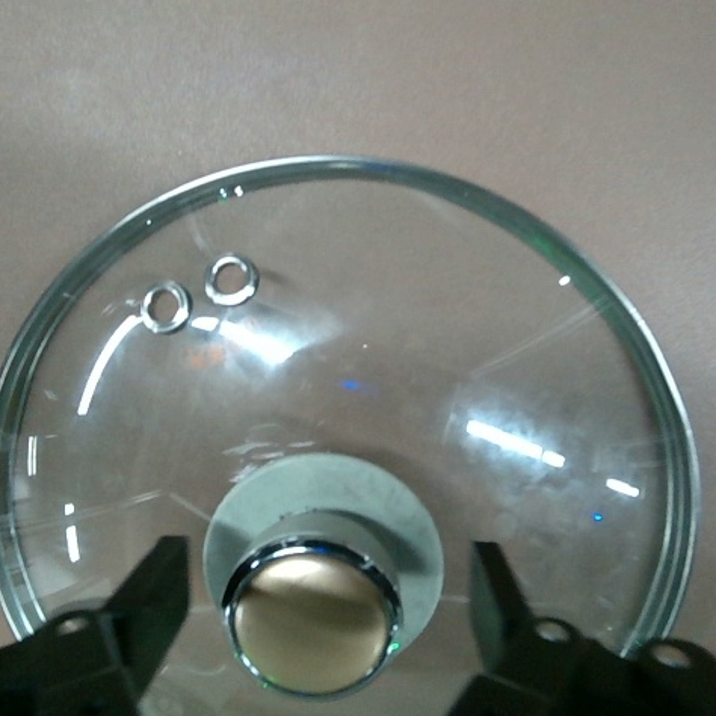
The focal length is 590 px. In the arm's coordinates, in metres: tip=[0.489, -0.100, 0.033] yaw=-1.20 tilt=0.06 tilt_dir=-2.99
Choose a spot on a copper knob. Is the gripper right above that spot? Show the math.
Copper knob: at (313, 624)
Where the gripper would land: (329, 581)
Offset right in the picture ≈ -0.003 m
Offset up in the picture ≈ -0.001 m
Picture right, in the arm's axes = (cos(yaw), sin(yaw)) = (cos(-1.20), sin(-1.20)) = (0.362, -0.932)
Picture up, in the arm's axes = (-sin(yaw), cos(yaw)) = (0.932, 0.362)
Move = offset right × picture right + offset up × picture up = -0.003 × (0.362, -0.932) + (-0.001) × (0.932, 0.362) = (-0.002, 0.002) m
Goal = tip + move = (0.489, -0.100) + (-0.002, 0.002) = (0.487, -0.098) m
Distance to move = √((-0.002)² + 0.002²) = 0.003 m
Lined up (within 0.02 m)? 0.003 < 0.02, so yes
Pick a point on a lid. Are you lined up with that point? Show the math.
Lid: at (331, 354)
Where the gripper would land: (329, 581)
Offset right in the picture ≈ -0.001 m
Offset up in the picture ≈ 0.059 m
Picture right, in the arm's axes = (cos(yaw), sin(yaw)) = (cos(-1.20), sin(-1.20)) = (0.362, -0.932)
Picture up, in the arm's axes = (-sin(yaw), cos(yaw)) = (0.932, 0.362)
Move = offset right × picture right + offset up × picture up = -0.001 × (0.362, -0.932) + 0.059 × (0.932, 0.362) = (0.055, 0.022) m
Goal = tip + move = (0.489, -0.100) + (0.055, 0.022) = (0.544, -0.078) m
Distance to move = √(0.055² + 0.022²) = 0.059 m
Lined up (within 0.02 m)? 0.059 ≥ 0.02, so no
